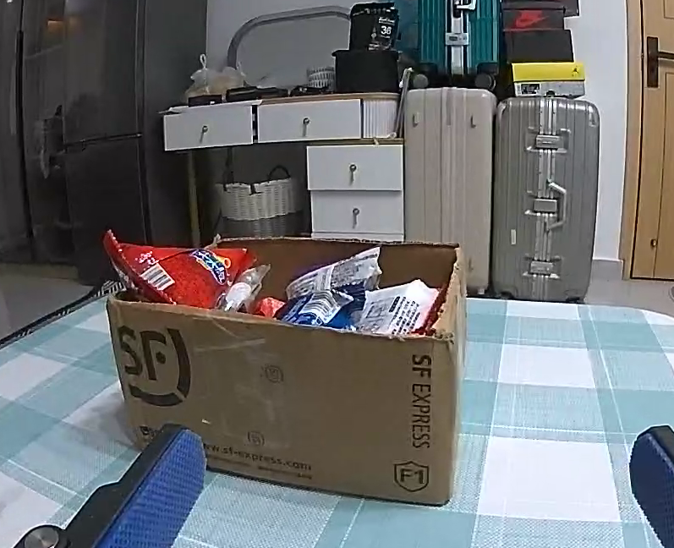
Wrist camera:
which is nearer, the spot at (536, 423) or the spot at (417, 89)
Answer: spot at (536, 423)
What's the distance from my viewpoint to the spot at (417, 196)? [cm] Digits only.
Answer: 174
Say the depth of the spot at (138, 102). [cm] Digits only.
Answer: 195
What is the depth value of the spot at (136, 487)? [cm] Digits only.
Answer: 8
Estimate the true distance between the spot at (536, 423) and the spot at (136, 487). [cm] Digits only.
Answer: 29
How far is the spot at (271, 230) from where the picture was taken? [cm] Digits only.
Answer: 199
